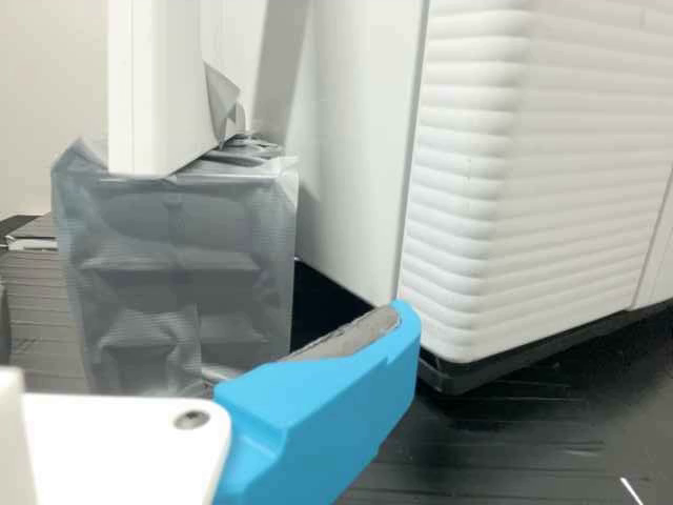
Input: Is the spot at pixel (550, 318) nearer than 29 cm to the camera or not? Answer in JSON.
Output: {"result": true}
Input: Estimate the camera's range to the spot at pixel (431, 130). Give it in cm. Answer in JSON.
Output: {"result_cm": 17.3}
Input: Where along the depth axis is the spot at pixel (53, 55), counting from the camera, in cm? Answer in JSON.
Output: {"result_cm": 69.3}
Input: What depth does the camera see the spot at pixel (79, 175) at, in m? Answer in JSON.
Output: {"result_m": 0.173}
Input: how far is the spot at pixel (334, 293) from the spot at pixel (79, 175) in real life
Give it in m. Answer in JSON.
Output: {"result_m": 0.193}
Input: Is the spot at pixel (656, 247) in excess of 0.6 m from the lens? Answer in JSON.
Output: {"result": false}
